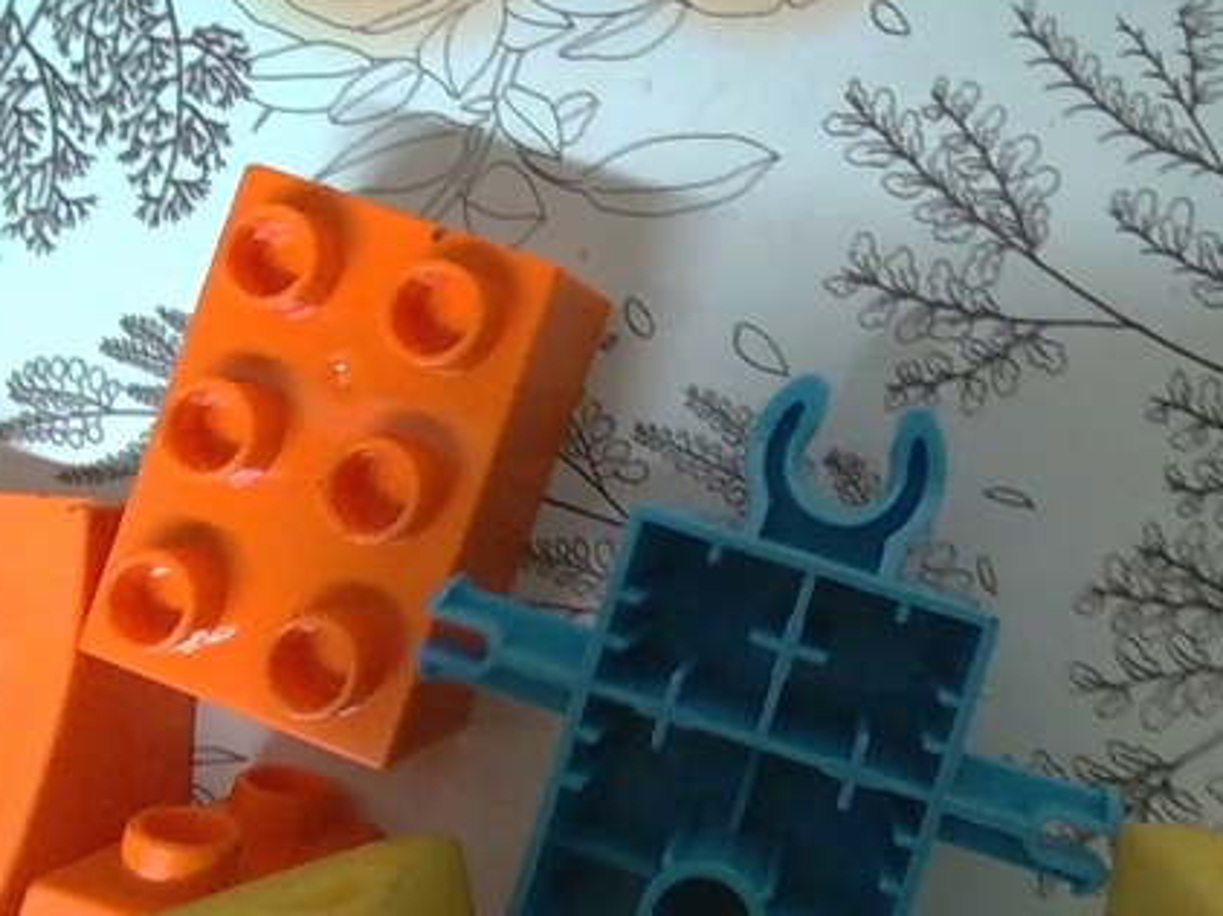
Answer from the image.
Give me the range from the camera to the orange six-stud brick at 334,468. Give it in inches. 4 inches
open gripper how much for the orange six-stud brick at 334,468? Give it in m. 0.03 metres
